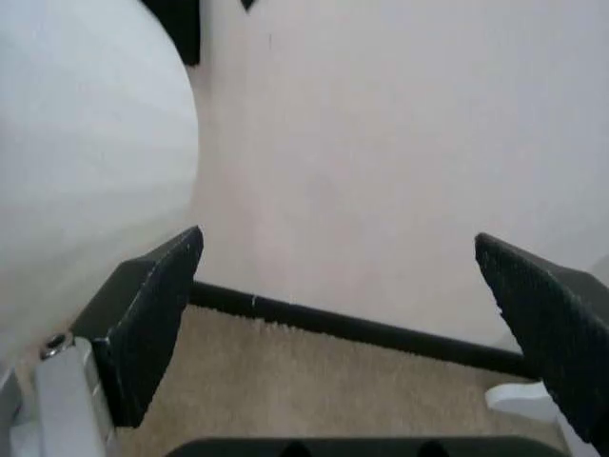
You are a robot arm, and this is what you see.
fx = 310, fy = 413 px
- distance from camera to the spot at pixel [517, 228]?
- ~0.526 metres
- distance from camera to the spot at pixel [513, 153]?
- ~0.463 metres
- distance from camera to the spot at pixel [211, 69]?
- ~0.441 metres
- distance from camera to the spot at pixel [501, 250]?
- ~0.103 metres
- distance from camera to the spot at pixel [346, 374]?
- ~0.650 metres
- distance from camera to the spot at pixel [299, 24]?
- ~0.403 metres
